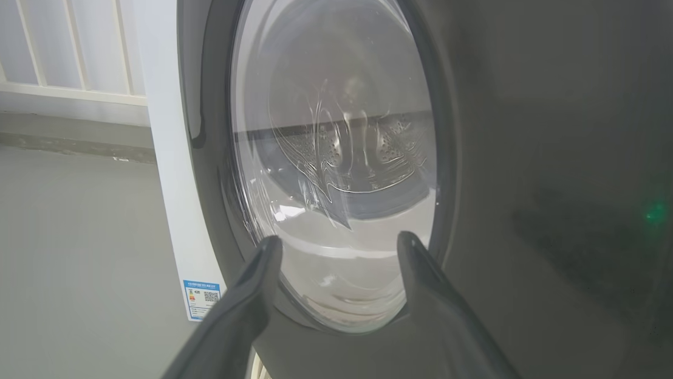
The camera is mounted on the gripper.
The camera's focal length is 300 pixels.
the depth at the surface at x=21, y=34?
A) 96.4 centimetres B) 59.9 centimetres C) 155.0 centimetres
A
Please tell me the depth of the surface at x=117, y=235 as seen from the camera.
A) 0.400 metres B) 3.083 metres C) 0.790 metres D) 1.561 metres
C
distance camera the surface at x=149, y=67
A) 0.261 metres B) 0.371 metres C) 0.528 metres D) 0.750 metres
B
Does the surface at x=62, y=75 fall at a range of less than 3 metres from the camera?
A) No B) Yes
B
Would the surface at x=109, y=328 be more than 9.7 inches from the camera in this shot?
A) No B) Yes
B
